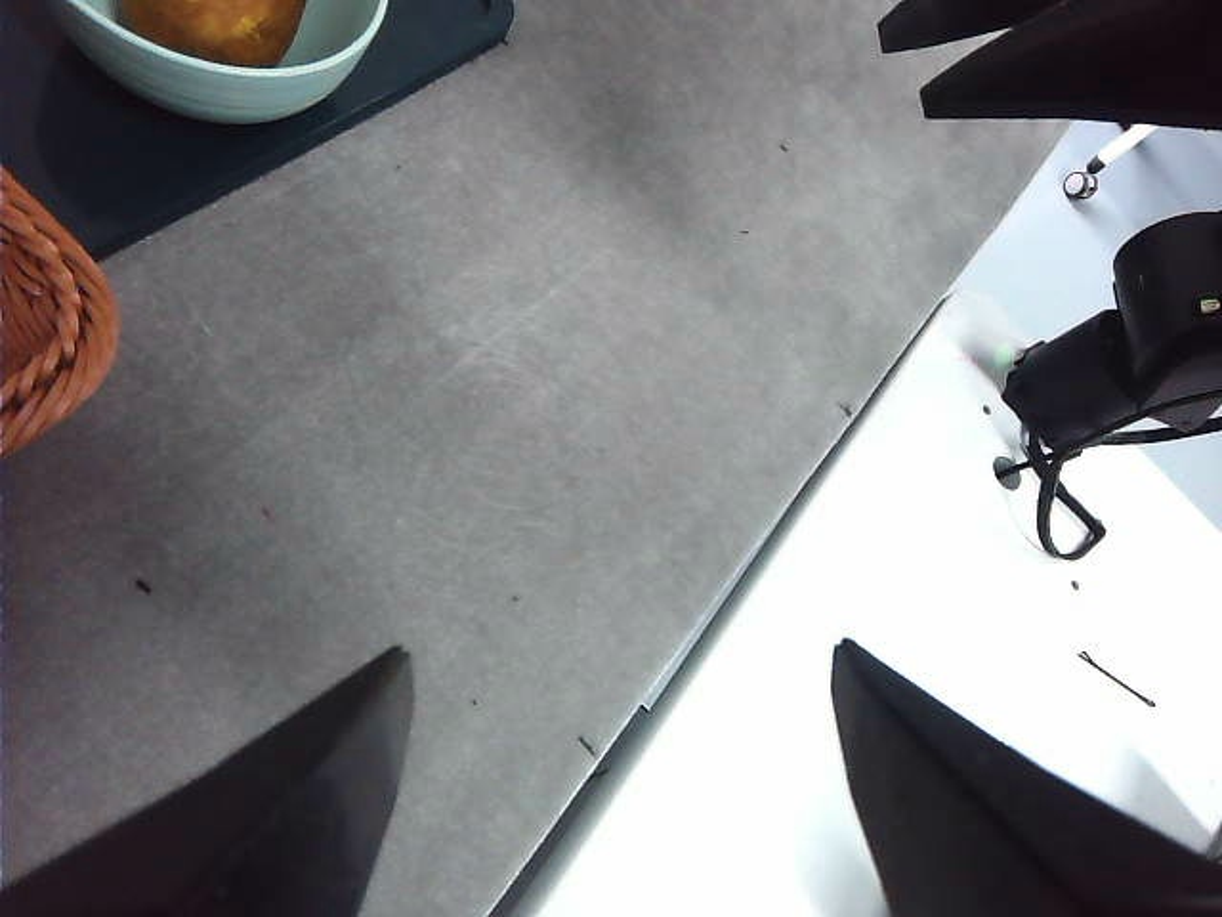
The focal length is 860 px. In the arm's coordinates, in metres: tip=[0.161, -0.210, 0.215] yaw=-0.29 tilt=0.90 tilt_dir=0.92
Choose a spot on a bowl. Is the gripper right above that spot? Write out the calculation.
Bowl: pixel (205, 90)
Spot straight below the gripper: (391, 802)
Offset right in the image ≈ -0.095 m
Offset up in the image ≈ 0.211 m
Image right, in the arm's axes = (cos(yaw), sin(yaw)) = (cos(-0.29), sin(-0.29)) = (0.958, -0.286)
Image up, in the arm's axes = (-sin(yaw), cos(yaw)) = (0.286, 0.958)
Move = offset right * image right + offset up * image up = -0.095 * (0.958, -0.286) + 0.211 * (0.286, 0.958) = (-0.031, 0.229) m
Target = tip + move = (0.161, -0.210) + (-0.031, 0.229) = (0.130, 0.019) m
Distance to move = sqrt((-0.031)^2 + 0.229^2) = 0.231 m
Lined up (within 0.02 m)? 0.231 >= 0.02, so no
